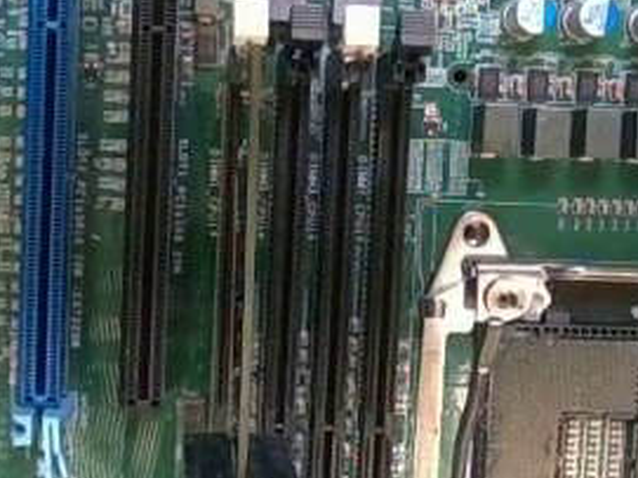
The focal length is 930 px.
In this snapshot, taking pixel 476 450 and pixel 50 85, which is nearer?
pixel 50 85

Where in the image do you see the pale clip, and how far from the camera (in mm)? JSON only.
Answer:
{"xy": [253, 22], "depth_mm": 169}

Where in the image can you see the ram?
[248,314]

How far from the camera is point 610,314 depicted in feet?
0.674

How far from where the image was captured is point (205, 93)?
186mm

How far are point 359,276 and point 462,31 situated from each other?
2.13 inches

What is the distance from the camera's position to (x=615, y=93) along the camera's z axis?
0.662 ft

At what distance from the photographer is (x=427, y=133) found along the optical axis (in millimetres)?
196

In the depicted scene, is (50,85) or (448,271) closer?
(50,85)

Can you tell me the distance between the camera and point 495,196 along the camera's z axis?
0.199m

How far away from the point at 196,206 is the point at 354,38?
4.6 centimetres

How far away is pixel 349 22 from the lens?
0.172 meters

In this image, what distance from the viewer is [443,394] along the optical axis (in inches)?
7.89

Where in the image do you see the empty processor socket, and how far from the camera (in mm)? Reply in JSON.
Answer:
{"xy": [596, 455], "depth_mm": 208}

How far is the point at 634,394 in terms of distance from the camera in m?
0.207

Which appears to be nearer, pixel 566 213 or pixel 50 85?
pixel 50 85

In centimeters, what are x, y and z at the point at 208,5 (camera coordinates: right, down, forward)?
(-2.2, -4.7, 18.4)

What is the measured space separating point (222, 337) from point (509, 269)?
6.0 centimetres

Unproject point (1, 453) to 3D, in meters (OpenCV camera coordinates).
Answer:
(-0.065, 0.045, 0.185)

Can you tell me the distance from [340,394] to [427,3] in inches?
3.21
